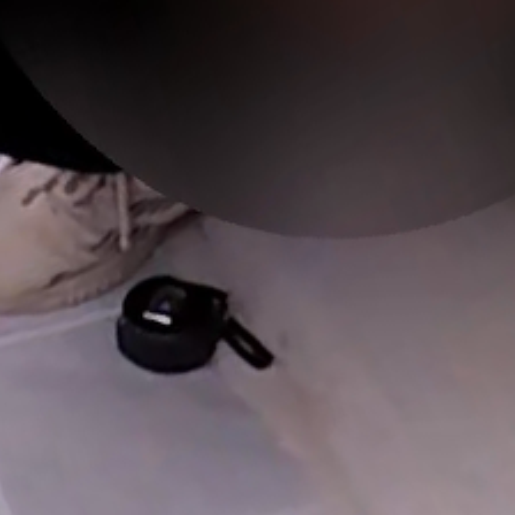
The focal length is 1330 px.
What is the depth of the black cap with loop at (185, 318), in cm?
87.6
